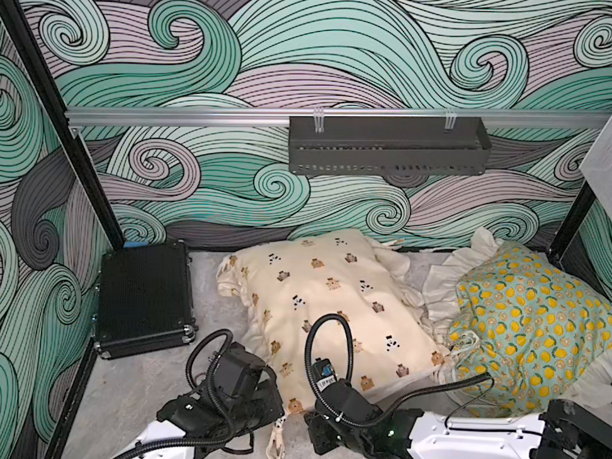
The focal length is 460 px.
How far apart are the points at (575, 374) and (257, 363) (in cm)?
68.4
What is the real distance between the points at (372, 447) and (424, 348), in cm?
35.6
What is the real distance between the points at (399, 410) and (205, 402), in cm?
27.8
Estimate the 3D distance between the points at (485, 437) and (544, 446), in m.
0.068
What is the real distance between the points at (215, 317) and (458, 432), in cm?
69.1
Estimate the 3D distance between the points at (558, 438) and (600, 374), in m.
0.589
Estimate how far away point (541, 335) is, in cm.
95.8
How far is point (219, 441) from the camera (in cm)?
60.8
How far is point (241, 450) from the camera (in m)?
0.673
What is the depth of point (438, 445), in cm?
57.1
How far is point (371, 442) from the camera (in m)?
0.654
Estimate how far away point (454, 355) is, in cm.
95.8
